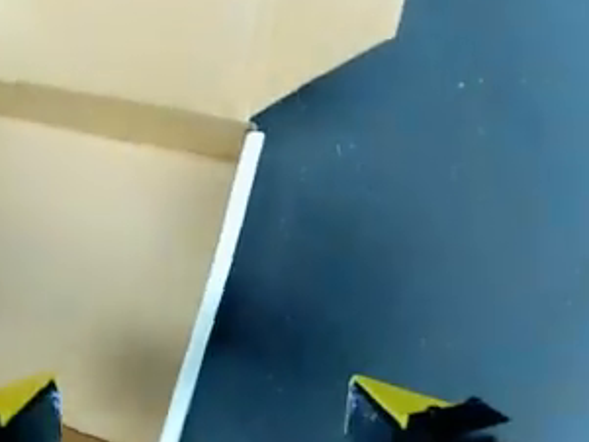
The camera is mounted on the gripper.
I want to know how far the box floor @ x=45, y=257 is from the camera.
6.1 inches.
The box floor @ x=45, y=257 from the spot at pixel x=302, y=290, distance?
4.5 inches.
Find the depth of the spot at pixel x=302, y=290.
6.9 inches.
Check whether the distance from the camera to the spot at pixel x=382, y=161 is below 20 inches.
Yes.
Has the spot at pixel x=312, y=317 got more than 5 inches of space between it and the camera?
Yes.
I need to know: is the spot at pixel x=155, y=6 over 2 inches from the camera?
Yes.
Quick one: depth of the spot at pixel x=544, y=143?
8.2 inches.
Is the distance from the camera to the spot at pixel x=49, y=196 greater than the distance to the spot at pixel x=425, y=92?
No.
